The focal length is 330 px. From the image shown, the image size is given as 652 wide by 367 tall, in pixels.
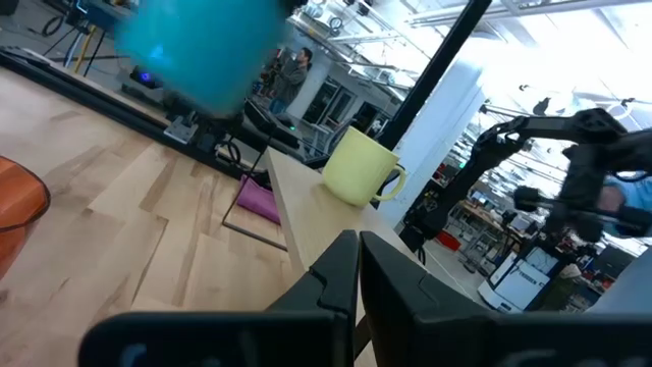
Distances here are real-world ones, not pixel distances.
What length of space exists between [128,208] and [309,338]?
46.2 cm

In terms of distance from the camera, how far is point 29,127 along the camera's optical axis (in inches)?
17.76

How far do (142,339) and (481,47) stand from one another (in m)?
4.20

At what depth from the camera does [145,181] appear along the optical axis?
1.648ft

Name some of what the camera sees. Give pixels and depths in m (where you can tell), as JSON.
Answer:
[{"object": "teal mug", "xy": [199, 51]}, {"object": "yellow mug", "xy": [363, 167], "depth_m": 0.443}]

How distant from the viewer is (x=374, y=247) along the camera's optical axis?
90 mm

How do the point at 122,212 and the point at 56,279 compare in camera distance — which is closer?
the point at 56,279

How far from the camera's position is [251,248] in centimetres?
51.1

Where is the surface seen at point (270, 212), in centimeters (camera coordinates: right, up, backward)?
(-11.4, -5.0, -64.4)

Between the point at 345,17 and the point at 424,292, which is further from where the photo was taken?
the point at 345,17

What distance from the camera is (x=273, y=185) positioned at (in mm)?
365

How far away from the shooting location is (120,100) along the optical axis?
71.4 centimetres

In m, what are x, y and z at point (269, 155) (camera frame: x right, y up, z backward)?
(-0.081, 0.043, -0.451)

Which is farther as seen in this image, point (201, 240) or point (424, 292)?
point (201, 240)

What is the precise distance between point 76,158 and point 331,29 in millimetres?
4484

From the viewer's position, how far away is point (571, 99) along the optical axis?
3884 mm

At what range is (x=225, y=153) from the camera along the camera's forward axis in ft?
2.51

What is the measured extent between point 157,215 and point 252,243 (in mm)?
146
